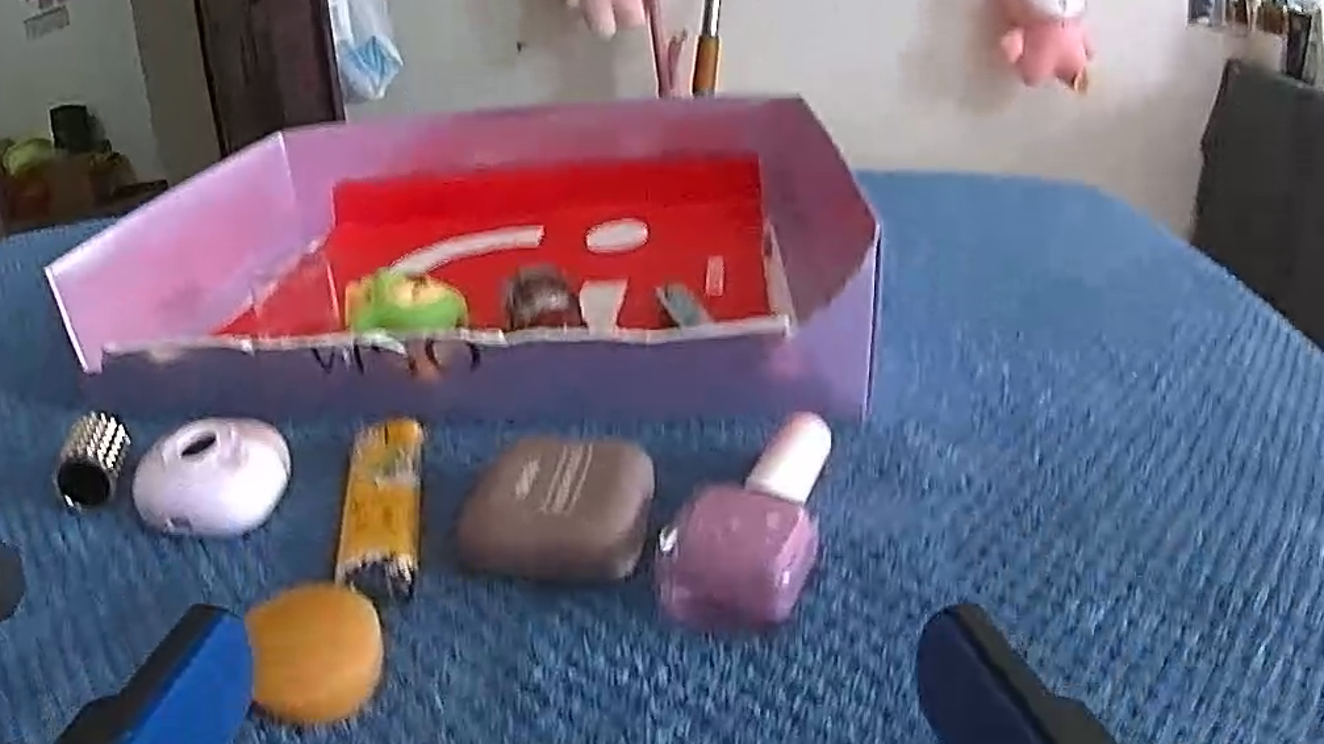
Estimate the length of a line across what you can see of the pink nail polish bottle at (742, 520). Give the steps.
Physical size ≈ 3.4 cm
Edge pixels: (682, 512), (817, 530)
Size in pixels = √((817 − 682)² + (530 − 512)²) = 136 px
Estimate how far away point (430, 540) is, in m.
0.221
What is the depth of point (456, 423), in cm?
27.3
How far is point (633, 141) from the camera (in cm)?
42.5
